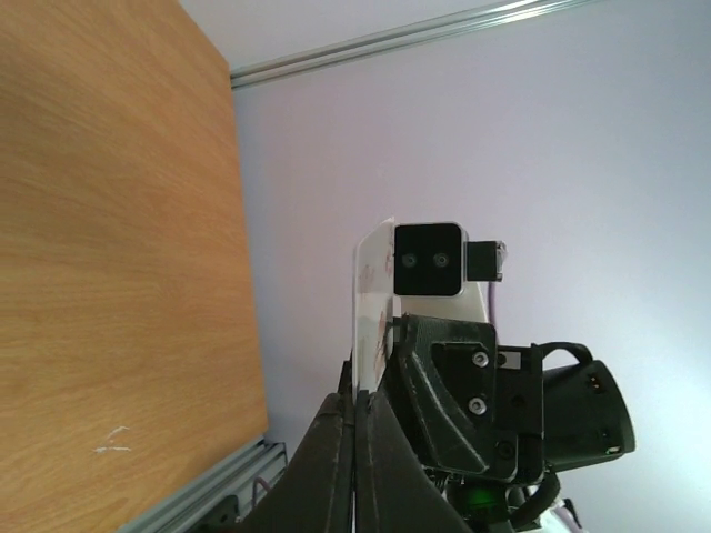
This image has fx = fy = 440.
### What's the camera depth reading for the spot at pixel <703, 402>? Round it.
~69 cm.

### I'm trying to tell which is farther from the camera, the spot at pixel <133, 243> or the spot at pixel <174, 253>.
The spot at pixel <174, 253>.

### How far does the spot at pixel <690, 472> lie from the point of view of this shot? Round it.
~69 cm.

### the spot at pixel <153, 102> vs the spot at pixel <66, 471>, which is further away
The spot at pixel <153, 102>.

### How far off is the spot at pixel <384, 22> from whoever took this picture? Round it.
~81 cm.

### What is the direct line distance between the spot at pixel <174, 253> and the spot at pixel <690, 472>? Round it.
~85 cm.

